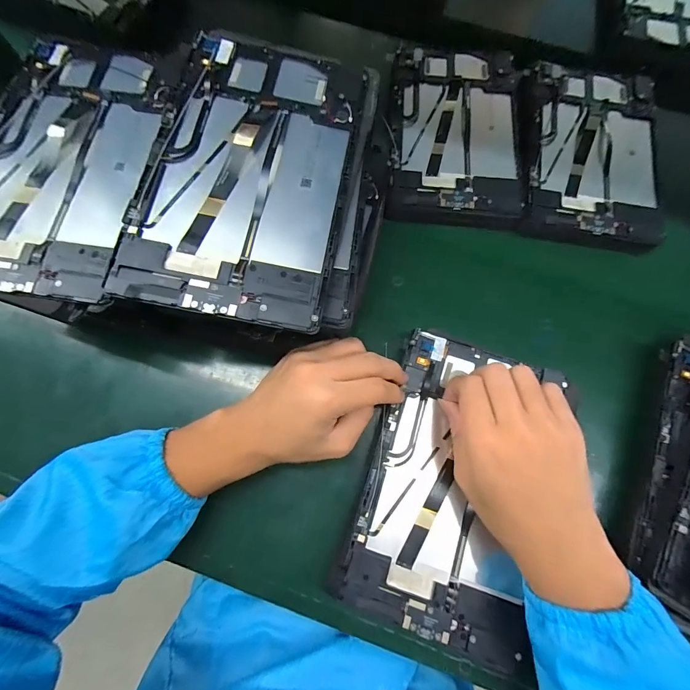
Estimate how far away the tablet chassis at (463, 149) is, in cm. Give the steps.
Edges: (455, 53), (455, 224)
Real span ≈ 20.1 cm
Span in pixels = 224 - 53 = 171 px
Focal length ≈ 350 px
Distance from the camera = focal length * real span / span in pixels = 350 * 20.1 / 171 = 41.1 cm
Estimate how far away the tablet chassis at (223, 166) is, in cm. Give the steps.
Edges: (281, 48), (227, 319)
Real span ≈ 21.2 cm
Span in pixels = sqrt((281 - 227)^2 + (319 - 48)^2) = 276 px
Distance from the camera = focal length * real span / span in pixels = 350 * 21.2 / 276 = 26.9 cm
